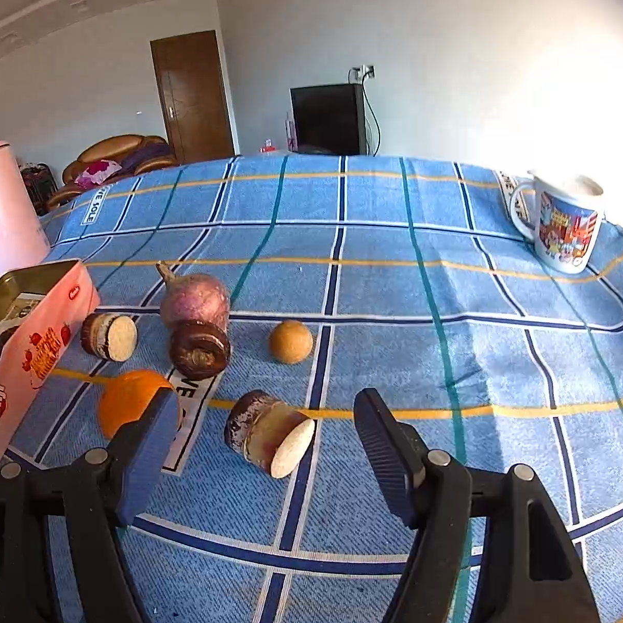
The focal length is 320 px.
A list of the two items meant to run from left to right was accidentally written right to left. Which item heads that mistaken list, the brown round fruit near 291,340 or the small orange near 125,397? The brown round fruit.
Before grasping, the arm should get the small orange near 125,397 into the image centre. Should the camera yaw right or left? Left.
